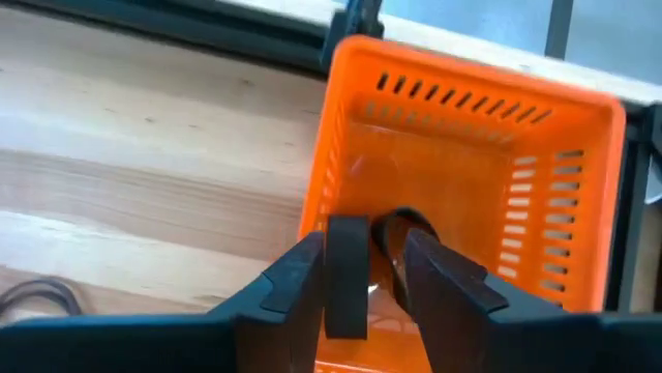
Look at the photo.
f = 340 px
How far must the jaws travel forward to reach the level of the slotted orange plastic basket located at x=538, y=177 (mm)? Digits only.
55
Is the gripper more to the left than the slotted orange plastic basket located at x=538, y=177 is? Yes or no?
yes
